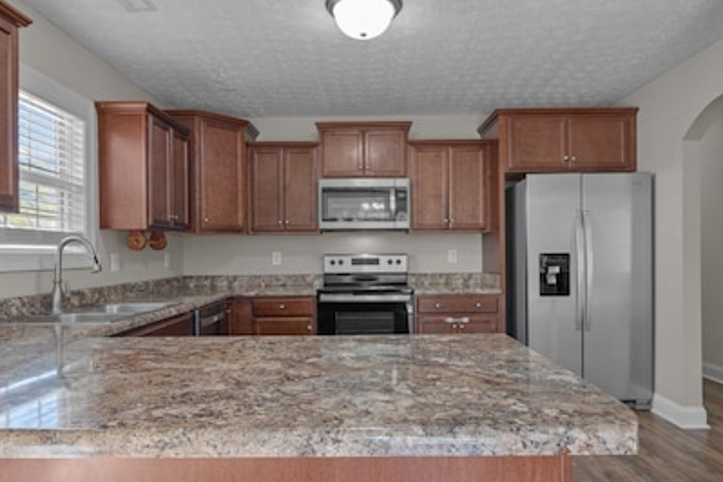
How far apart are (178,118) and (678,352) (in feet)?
12.8

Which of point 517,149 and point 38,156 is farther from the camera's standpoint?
point 517,149

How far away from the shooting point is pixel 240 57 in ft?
10.8

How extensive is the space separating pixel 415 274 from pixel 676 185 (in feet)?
6.85

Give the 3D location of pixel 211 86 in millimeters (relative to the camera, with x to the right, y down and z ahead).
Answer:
(-1078, -1107, 3823)

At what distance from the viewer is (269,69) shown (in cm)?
349

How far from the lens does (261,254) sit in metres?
4.71

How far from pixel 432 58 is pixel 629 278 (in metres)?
2.09

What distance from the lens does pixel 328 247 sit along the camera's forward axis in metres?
4.70

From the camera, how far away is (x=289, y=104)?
4.28 meters

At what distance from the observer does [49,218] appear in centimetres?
279

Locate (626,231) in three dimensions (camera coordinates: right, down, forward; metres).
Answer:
(1.90, -0.07, 3.75)

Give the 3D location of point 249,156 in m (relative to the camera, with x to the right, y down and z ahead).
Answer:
(-0.92, -0.69, 4.36)

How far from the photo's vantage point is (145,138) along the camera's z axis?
3241mm

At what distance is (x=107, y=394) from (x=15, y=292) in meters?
1.92

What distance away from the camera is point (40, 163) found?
2737mm

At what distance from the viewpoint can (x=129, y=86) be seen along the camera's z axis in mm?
3694

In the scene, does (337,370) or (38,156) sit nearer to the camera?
(337,370)

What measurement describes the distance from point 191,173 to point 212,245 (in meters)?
0.96

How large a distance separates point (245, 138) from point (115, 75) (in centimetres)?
108

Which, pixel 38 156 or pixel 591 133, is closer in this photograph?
pixel 38 156

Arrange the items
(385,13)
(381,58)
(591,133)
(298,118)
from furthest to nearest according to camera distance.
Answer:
(298,118) > (591,133) > (381,58) > (385,13)

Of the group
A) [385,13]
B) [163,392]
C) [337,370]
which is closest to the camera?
[163,392]
